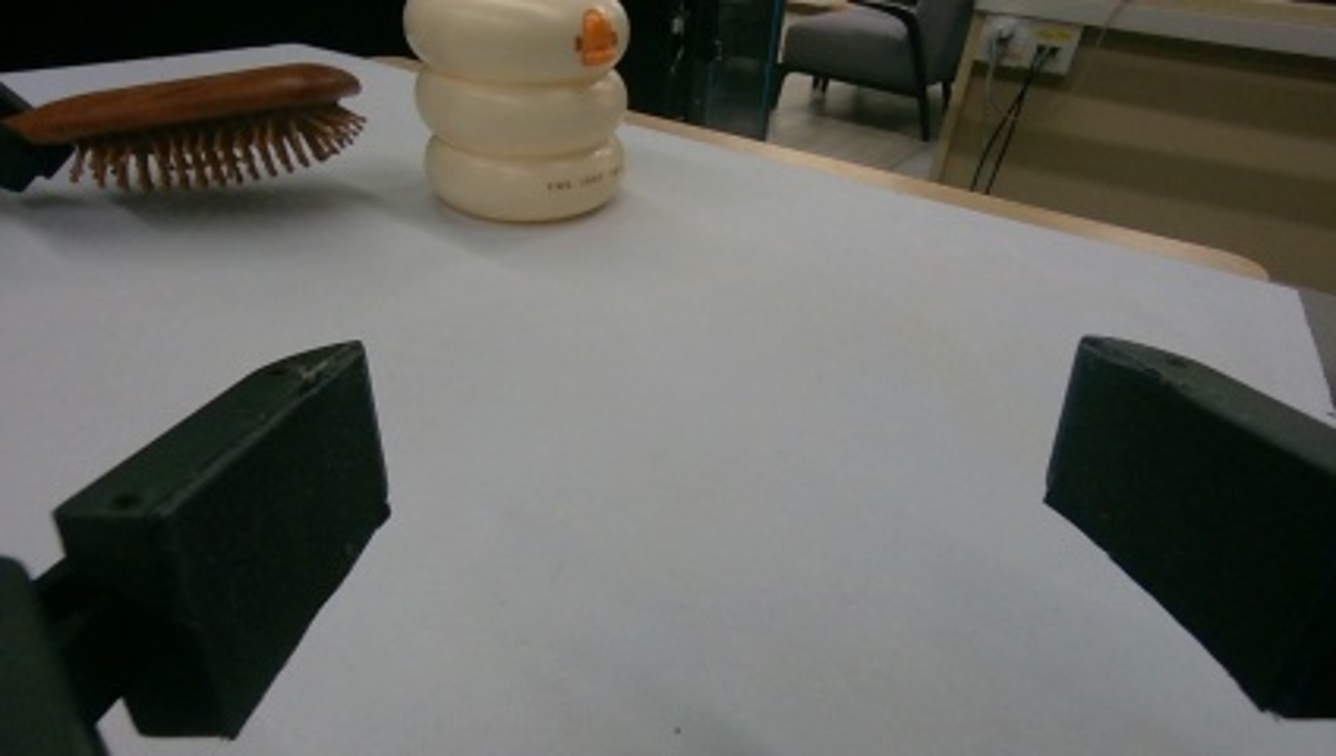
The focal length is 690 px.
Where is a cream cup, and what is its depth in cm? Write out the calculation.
Location: (518, 102)
Edge pixels: (420, 111), (625, 111)
Size in the image = 625 - 420 = 205 px
Actual size ≈ 9.6 cm
Distance = focal length × actual size / size in the image = 690 × 9.6 / 205 = 32.3 cm
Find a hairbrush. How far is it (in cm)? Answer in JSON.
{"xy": [190, 108], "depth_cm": 29.2}
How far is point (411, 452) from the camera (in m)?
0.200
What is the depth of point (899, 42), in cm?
307.9
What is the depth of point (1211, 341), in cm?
28.2
